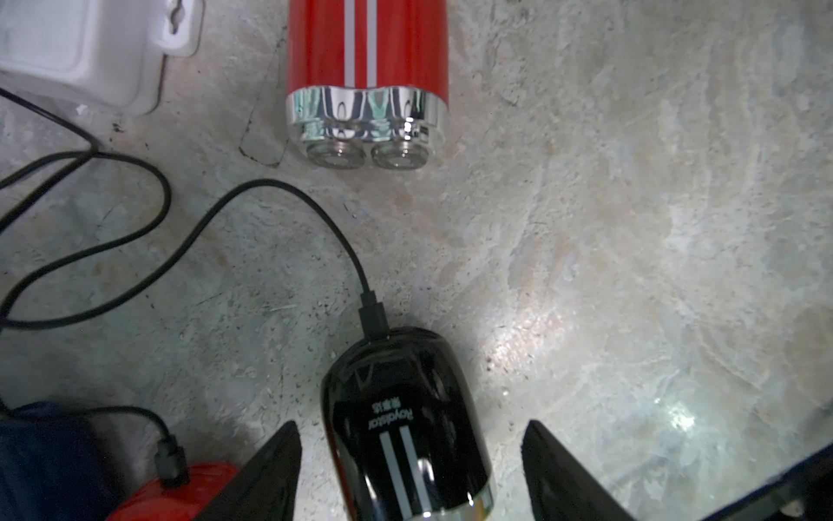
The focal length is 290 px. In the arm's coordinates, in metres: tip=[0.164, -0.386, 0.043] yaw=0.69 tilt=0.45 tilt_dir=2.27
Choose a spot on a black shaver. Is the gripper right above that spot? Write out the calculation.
Black shaver: at (396, 387)
Going straight down, the gripper lands at: (411, 429)
Offset right in the image ~ -0.006 m
Offset up in the image ~ 0.014 m
Image right, in the arm's axes = (cos(yaw), sin(yaw)) = (cos(0.69), sin(0.69)) = (0.771, 0.637)
Image up, in the arm's axes = (-sin(yaw), cos(yaw)) = (-0.637, 0.771)
Move = offset right * image right + offset up * image up = -0.006 * (0.771, 0.637) + 0.014 * (-0.637, 0.771) = (-0.014, 0.007) m
New position = tip + move = (0.164, -0.386) + (-0.014, 0.007) = (0.150, -0.379) m
Length of the move = sqrt((-0.014)**2 + 0.007**2) = 0.016 m
Lined up (within 0.02 m)? 0.016 < 0.02, so yes
